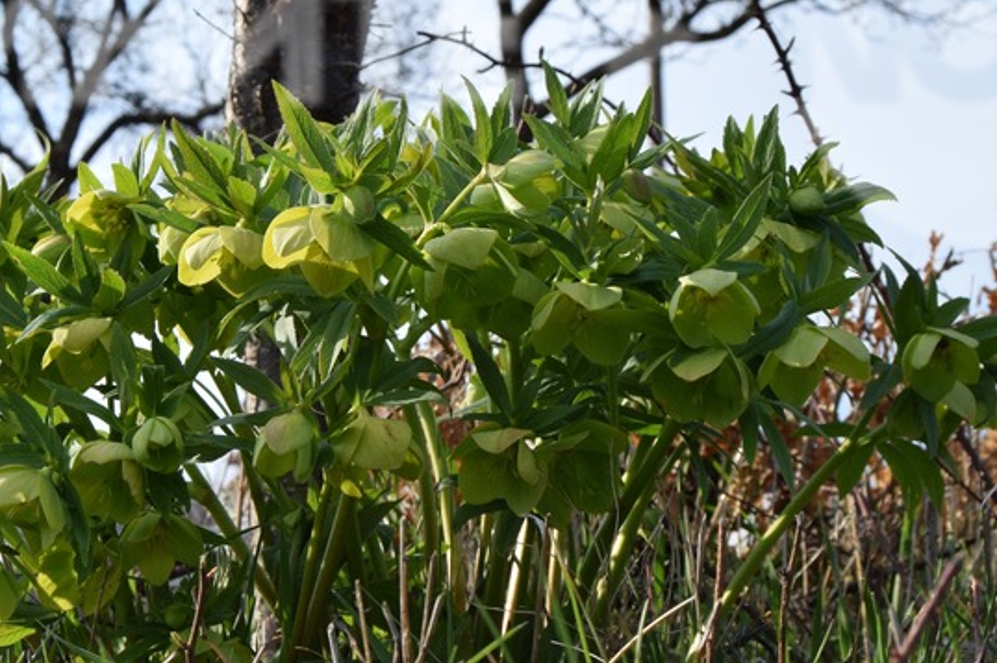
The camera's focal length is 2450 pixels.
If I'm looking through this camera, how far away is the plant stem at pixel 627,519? 1.151m.
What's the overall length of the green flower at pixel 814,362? Roughly 0.047m.
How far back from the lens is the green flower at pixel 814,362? I'd estimate 1.038m.
